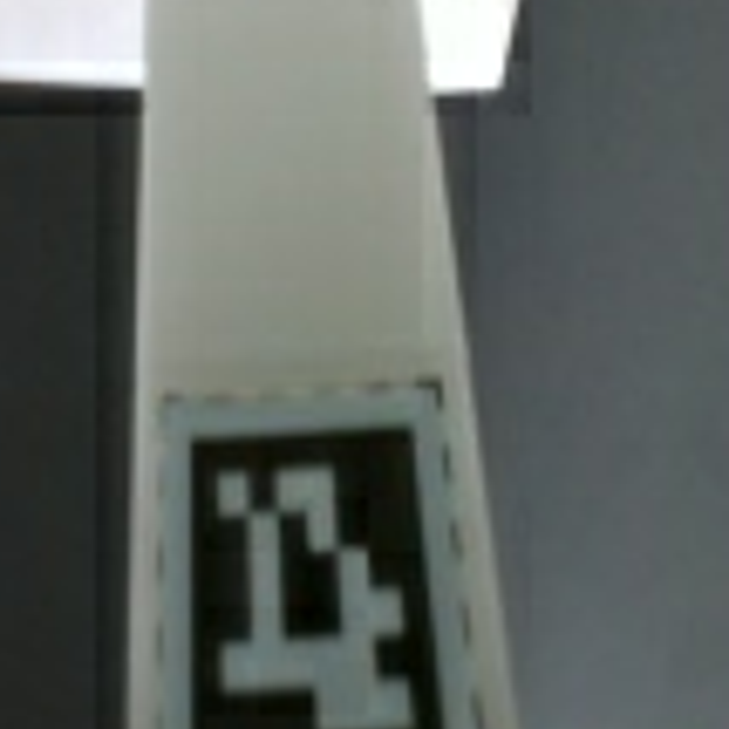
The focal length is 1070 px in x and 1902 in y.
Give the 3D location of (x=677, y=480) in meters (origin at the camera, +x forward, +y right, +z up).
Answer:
(0.318, 0.089, -0.019)

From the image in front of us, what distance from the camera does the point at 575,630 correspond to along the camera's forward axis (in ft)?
1.123

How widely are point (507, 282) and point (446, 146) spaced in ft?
0.106

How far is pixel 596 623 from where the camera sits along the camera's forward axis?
1.124 ft

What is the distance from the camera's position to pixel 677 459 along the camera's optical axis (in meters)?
0.315

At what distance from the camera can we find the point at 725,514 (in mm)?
328

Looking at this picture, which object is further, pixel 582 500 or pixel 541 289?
pixel 582 500

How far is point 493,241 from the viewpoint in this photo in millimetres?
268

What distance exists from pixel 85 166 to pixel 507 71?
0.317ft

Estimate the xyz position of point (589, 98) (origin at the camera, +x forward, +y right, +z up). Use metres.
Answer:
(0.254, 0.052, 0.034)

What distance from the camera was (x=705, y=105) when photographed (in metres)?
0.260

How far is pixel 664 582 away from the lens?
339 mm

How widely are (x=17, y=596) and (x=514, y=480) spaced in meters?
0.142

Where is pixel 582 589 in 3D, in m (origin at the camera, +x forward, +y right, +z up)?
(0.334, 0.066, -0.038)

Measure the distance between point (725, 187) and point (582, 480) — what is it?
6.4cm

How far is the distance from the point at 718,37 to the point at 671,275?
4.2 cm

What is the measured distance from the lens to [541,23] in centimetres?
24.3

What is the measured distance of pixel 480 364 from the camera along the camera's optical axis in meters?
0.286

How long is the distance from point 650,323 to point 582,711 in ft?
0.335
